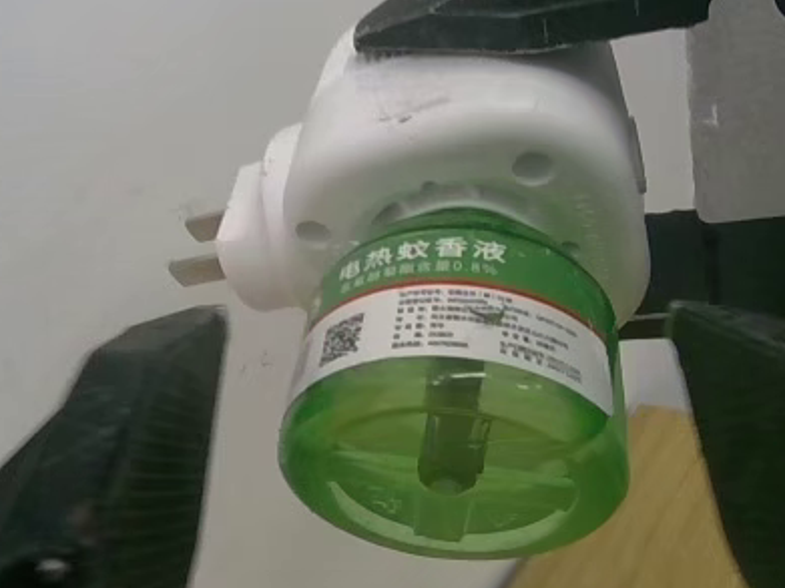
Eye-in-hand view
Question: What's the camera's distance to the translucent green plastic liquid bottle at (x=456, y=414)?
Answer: Close to 8.5 centimeters.

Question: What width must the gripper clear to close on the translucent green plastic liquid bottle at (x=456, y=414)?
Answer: It's about 3.8 centimeters across.

